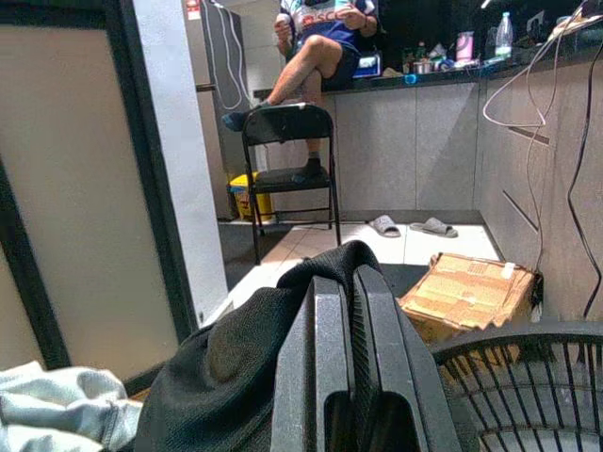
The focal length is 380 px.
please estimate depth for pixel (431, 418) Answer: Depth: 6.5 cm.
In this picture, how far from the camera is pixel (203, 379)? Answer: About 12.0 cm.
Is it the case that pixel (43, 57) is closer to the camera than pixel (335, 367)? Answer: Nope
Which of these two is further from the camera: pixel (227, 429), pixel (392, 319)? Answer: Pixel (227, 429) sits farther back.
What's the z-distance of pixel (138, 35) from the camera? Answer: Depth: 87.4 cm.
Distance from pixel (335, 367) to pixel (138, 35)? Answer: They're about 99.6 cm apart.
